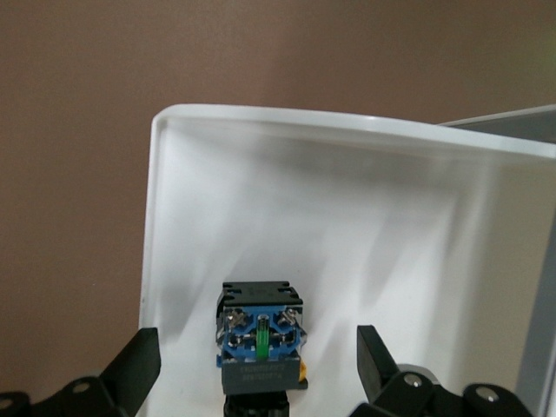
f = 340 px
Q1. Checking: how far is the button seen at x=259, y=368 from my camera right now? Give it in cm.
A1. From where the picture was taken, the button seen at x=259, y=368 is about 13.7 cm away.

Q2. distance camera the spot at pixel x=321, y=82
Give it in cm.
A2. In camera coordinates, the spot at pixel x=321, y=82 has a depth of 36.3 cm.

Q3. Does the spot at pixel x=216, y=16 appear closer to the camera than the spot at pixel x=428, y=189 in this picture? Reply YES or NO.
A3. NO.

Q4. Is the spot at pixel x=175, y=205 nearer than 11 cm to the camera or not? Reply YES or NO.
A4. NO.

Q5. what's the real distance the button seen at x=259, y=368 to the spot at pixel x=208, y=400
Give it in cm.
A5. The Euclidean distance from the button seen at x=259, y=368 to the spot at pixel x=208, y=400 measures 4.7 cm.

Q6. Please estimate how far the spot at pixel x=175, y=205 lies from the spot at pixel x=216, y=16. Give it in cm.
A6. As the crow flies, the spot at pixel x=175, y=205 to the spot at pixel x=216, y=16 is 26.6 cm.

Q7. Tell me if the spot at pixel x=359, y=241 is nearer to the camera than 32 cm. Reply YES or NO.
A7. YES.

